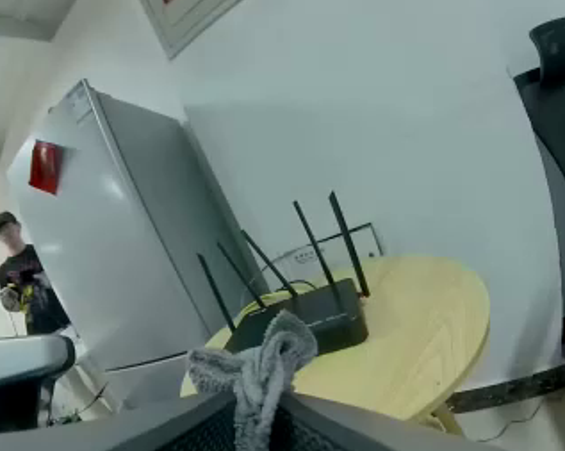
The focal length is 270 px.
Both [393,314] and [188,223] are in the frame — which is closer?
[393,314]

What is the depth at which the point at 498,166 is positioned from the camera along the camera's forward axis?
599 millimetres

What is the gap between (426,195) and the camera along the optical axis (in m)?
0.68

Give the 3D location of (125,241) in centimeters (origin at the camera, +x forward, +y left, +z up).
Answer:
(64.2, 41.3, -3.4)

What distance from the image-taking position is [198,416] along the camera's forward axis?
0.07 metres

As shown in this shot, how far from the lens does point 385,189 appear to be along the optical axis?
716mm

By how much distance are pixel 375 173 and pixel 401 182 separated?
75mm

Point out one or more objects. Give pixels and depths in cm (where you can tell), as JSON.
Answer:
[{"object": "small grey cloth", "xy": [259, 375], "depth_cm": 9.6}, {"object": "router", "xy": [309, 316]}, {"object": "table", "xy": [423, 334], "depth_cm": 32.4}]

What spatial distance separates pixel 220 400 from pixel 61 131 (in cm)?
86.5

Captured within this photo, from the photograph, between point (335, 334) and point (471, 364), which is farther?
point (335, 334)

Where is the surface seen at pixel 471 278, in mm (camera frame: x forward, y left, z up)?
(397, -317, -80)

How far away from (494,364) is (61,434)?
1.07 m

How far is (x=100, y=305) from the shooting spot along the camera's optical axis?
0.69 meters

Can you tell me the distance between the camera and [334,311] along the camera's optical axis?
16.29 inches

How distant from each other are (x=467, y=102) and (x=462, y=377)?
65.2cm

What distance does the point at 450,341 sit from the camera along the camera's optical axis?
0.940 ft

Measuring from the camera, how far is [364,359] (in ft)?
1.08

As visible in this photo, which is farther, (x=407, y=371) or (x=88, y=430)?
(x=407, y=371)
